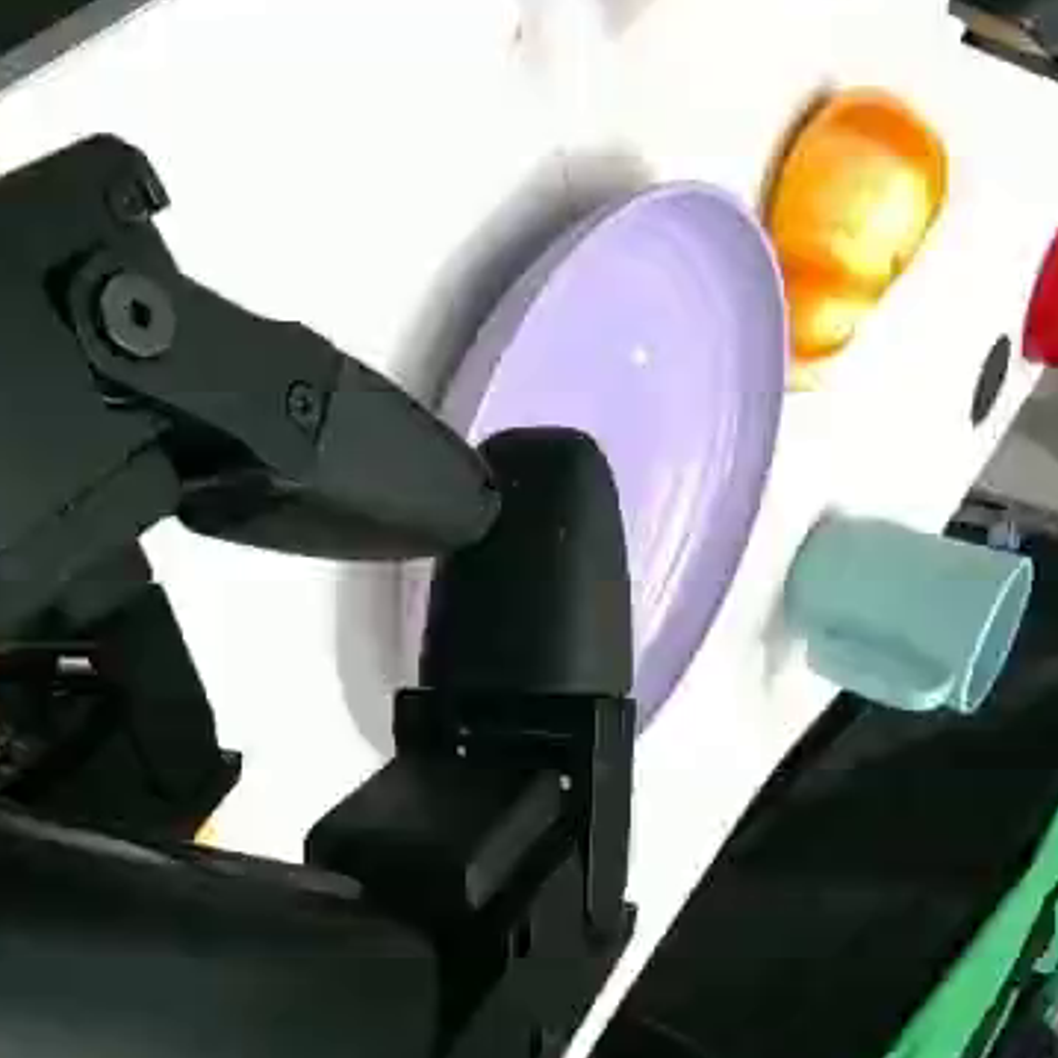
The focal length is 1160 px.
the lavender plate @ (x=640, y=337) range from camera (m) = 0.360
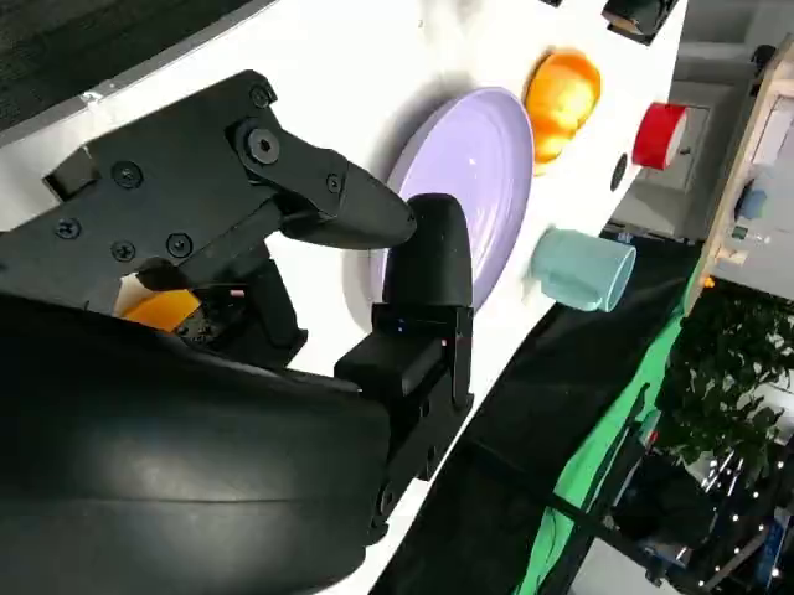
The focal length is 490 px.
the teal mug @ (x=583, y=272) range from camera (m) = 0.528
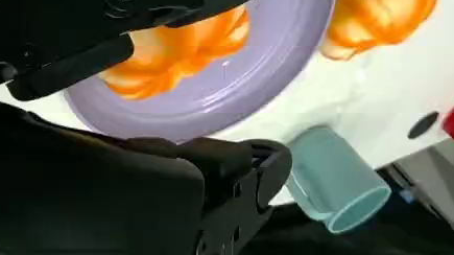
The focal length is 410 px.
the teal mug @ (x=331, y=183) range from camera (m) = 0.420
